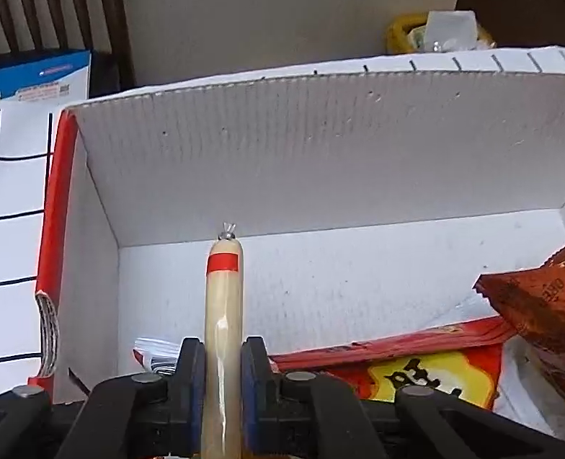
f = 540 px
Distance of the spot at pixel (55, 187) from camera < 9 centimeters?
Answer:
No.
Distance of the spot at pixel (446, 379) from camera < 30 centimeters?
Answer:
Yes.
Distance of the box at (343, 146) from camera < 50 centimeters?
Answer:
Yes.
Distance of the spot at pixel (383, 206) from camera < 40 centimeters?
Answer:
Yes.
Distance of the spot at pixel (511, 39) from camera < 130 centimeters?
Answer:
No.
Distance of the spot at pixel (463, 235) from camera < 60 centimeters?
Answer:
Yes.
